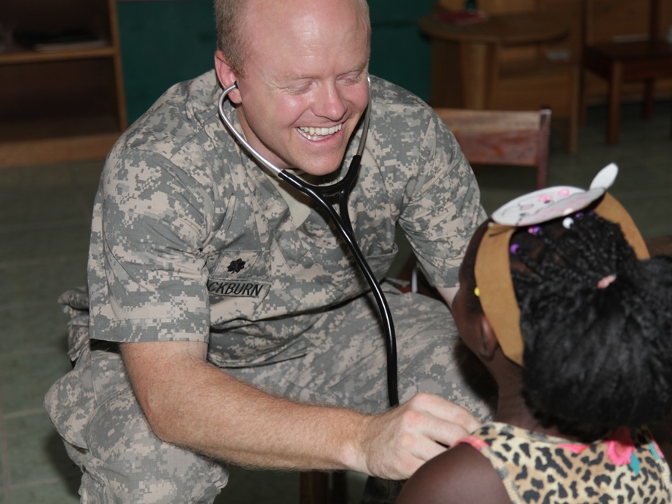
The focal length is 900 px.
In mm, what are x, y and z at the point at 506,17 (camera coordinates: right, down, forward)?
(864, -1185, 4527)

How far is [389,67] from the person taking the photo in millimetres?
4927

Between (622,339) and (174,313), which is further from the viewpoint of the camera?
(174,313)

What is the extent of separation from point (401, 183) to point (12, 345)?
1655mm

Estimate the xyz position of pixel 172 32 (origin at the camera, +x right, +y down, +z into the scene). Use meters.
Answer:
(-0.82, -1.11, 4.54)

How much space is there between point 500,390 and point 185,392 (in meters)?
0.49

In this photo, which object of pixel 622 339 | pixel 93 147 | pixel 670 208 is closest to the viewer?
pixel 622 339

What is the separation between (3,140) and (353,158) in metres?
3.32

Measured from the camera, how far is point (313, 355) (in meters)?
1.77

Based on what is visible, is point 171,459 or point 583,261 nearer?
point 583,261

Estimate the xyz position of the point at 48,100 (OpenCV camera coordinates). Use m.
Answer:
(-1.54, -0.81, 4.81)

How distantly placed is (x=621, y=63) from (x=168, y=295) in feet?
11.9

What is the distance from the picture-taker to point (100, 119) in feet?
15.6

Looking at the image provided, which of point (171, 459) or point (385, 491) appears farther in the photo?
point (385, 491)

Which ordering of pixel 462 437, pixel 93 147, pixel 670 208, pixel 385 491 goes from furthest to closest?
pixel 93 147, pixel 670 208, pixel 385 491, pixel 462 437

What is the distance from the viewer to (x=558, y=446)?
99 cm

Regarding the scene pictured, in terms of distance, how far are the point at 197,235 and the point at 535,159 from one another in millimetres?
922

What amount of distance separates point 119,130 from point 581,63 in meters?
2.46

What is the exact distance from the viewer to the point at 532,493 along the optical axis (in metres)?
0.95

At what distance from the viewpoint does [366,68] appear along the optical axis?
1506mm

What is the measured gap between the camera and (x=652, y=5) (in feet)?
15.5

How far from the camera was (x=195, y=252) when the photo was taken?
1.44 meters

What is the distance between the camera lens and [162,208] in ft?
4.64
